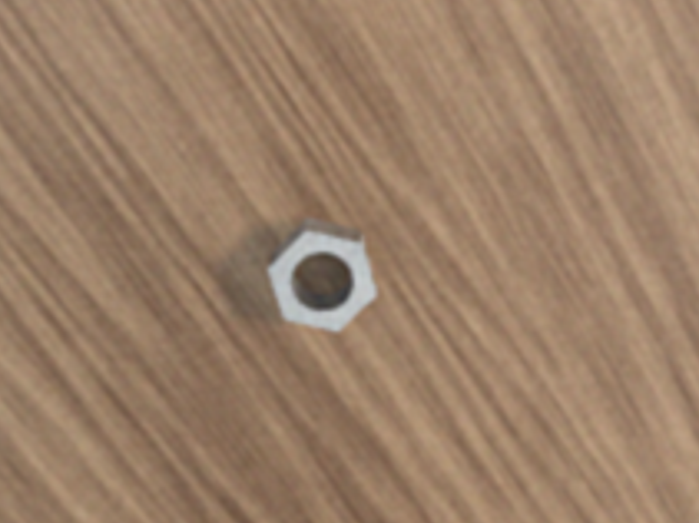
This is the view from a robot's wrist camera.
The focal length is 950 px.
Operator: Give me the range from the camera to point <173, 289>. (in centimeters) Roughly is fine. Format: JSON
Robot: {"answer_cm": 20}
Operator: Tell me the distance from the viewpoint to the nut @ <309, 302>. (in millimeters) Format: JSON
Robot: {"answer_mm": 195}
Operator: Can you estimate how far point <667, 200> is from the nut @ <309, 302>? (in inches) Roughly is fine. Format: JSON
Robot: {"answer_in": 3}
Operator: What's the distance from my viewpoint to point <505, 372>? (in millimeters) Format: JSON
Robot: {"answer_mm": 208}
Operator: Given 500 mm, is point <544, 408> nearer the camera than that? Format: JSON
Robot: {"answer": true}
